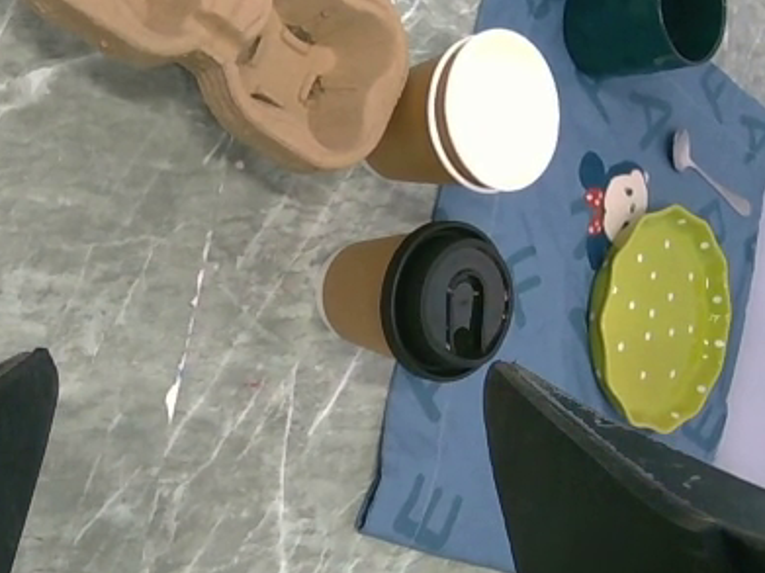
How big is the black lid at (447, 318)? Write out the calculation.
Real size ≈ 8.5 cm
Edges: (447, 223), (447, 380)
Size in pixels = 380 − 223 = 157 px
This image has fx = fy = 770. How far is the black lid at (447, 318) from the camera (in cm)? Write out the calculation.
Depth = focal length × real size / size in pixels = 770 × 8.5 / 157 = 41.7 cm
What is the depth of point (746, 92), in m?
0.746
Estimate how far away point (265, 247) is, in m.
0.464
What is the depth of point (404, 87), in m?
0.435
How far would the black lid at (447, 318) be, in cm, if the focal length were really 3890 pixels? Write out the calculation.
Depth = focal length × real size / size in pixels = 3890 × 8.5 / 157 = 210.6 cm
